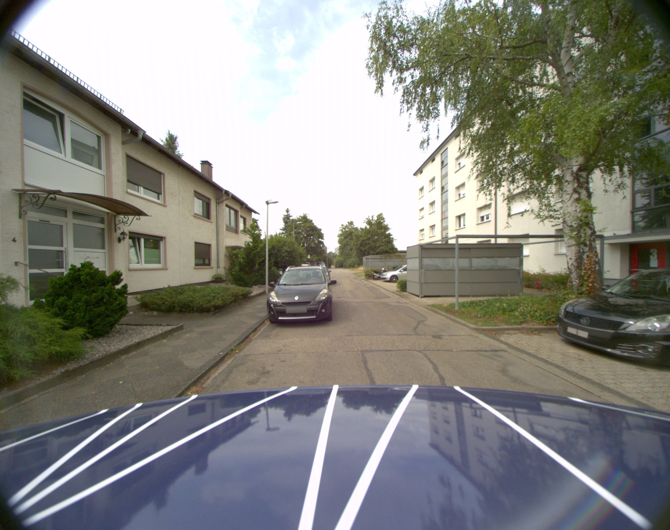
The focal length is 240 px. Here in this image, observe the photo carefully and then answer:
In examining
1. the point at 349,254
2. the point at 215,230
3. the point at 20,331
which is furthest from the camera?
the point at 349,254

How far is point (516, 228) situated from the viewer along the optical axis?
15.2m

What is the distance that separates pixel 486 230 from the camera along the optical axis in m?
18.2

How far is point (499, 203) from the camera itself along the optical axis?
16740 millimetres

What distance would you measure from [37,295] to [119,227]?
4.63 meters

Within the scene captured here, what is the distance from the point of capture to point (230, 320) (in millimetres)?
6768

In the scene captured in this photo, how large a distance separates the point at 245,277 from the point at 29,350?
9.60 metres

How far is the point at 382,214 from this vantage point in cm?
3102

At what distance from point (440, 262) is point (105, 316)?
10339 millimetres

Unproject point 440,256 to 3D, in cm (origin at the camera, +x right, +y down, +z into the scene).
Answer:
(445, -47, 1002)

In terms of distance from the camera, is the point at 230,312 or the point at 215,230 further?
the point at 215,230

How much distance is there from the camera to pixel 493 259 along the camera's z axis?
1000 centimetres

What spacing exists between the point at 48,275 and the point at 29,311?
3.20 m

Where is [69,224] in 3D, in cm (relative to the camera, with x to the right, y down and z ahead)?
(-688, -110, 606)

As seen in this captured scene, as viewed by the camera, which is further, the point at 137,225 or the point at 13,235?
the point at 137,225

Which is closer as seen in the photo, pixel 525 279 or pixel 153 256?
pixel 153 256

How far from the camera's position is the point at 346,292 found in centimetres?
1343

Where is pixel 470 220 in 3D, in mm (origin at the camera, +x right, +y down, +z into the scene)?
(11568, -4037, 20223)

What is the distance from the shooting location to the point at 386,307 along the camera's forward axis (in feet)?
29.2

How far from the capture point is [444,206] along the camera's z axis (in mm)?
25646

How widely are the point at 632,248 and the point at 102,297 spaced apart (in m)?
17.1

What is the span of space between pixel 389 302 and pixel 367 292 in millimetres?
3228

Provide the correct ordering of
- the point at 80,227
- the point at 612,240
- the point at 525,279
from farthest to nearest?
1. the point at 525,279
2. the point at 612,240
3. the point at 80,227
